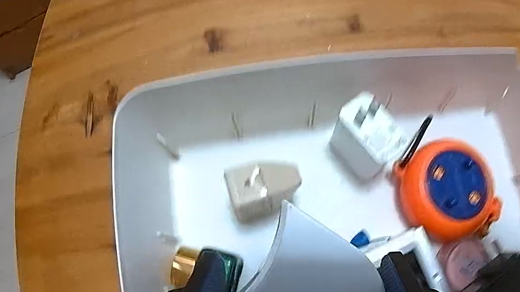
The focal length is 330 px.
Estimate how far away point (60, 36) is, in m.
0.293
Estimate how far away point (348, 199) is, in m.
0.251
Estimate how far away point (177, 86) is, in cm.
18.2
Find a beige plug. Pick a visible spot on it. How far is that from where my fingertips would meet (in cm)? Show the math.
Where the fingertips would meet: pixel (299, 261), depth ~ 13.1 cm
Beige plug: pixel (258, 187), depth ~ 19.2 cm
Forward = object depth - fingertip depth = 19.2 - 13.1 = 6.1 cm
Right of the fingertips ~ -2.4 cm
Down from the fingertips ~ -2.7 cm
Total distance = sqrt(forward**2 + right**2 + down**2) = sqrt(6.1**2 + (-2.4)**2 + (-2.7)**2) = 7.1 cm
